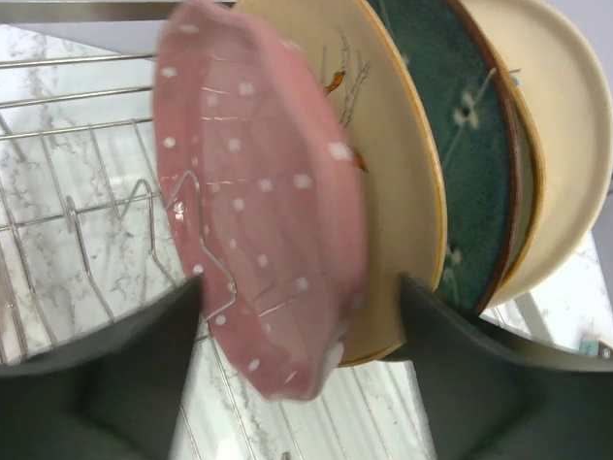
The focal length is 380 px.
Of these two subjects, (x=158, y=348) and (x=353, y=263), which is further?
(x=353, y=263)

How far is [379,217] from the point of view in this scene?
15.6 centimetres

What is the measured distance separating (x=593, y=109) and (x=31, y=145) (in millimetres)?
355

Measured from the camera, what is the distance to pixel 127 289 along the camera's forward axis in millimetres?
268

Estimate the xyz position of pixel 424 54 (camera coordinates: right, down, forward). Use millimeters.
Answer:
(46, -68, 147)

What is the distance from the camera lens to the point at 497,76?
0.433ft

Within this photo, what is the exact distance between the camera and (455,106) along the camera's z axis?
143mm

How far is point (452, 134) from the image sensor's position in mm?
146

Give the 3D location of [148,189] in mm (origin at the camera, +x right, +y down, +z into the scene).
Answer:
(-123, -31, 295)

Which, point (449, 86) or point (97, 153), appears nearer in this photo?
point (449, 86)

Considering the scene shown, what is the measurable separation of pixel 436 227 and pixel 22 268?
0.861ft

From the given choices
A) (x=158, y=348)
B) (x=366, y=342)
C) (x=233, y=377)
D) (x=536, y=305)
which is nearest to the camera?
(x=158, y=348)

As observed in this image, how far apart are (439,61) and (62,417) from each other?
155 mm

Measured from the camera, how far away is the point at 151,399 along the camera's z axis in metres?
0.098

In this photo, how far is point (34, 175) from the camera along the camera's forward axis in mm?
270

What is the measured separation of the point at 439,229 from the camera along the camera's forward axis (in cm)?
13.2

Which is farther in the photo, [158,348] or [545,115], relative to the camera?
[545,115]

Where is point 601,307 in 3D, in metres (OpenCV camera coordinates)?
(0.351, 0.092, 0.446)

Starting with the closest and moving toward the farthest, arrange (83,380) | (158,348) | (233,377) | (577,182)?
(83,380) → (158,348) → (577,182) → (233,377)

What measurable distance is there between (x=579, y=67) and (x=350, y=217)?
0.157m

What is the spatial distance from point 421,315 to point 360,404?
0.696 feet

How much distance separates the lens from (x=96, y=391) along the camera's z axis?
0.073m

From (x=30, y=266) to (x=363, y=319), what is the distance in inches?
8.87
